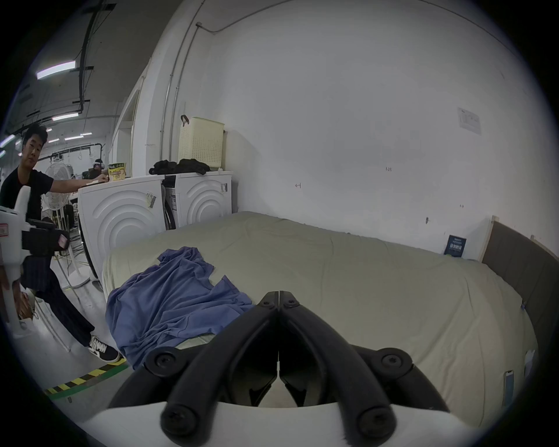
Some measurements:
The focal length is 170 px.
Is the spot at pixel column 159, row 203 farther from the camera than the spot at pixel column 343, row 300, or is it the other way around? The spot at pixel column 159, row 203
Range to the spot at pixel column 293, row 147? 118.6 centimetres
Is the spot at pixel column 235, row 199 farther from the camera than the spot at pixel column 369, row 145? Yes
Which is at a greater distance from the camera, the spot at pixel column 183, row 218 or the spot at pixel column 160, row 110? The spot at pixel column 160, row 110
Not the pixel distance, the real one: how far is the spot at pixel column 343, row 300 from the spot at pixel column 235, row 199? 139.9 centimetres
